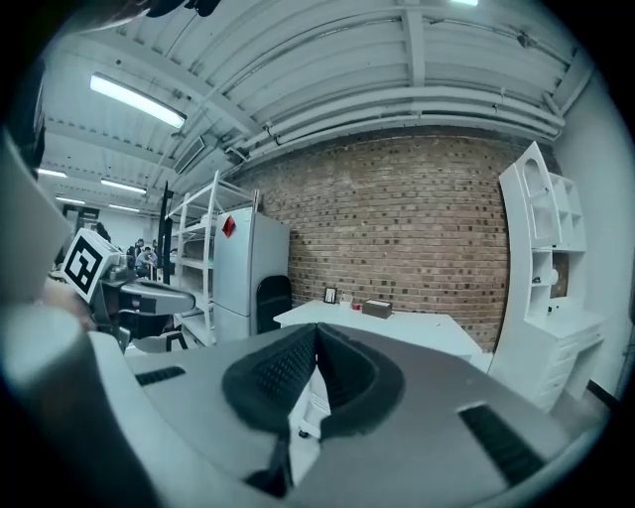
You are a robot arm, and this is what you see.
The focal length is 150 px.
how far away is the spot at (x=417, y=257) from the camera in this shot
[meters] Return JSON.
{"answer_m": 1.08}

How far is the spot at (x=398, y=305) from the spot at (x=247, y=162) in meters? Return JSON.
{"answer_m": 2.62}

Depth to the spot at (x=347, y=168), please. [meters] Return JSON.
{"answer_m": 1.37}

